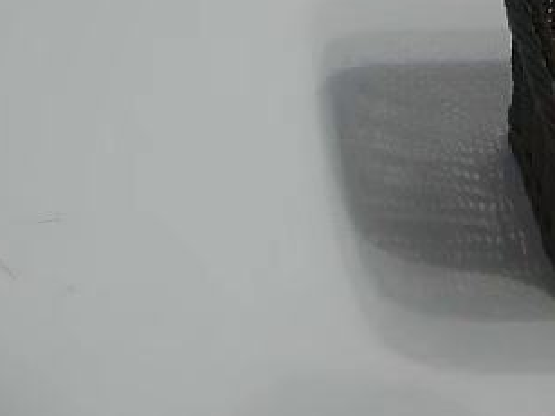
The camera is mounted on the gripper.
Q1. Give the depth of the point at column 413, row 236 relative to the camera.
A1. ~459 mm

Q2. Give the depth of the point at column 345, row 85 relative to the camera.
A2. ~533 mm

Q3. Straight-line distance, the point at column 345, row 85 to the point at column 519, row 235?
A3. ~136 mm

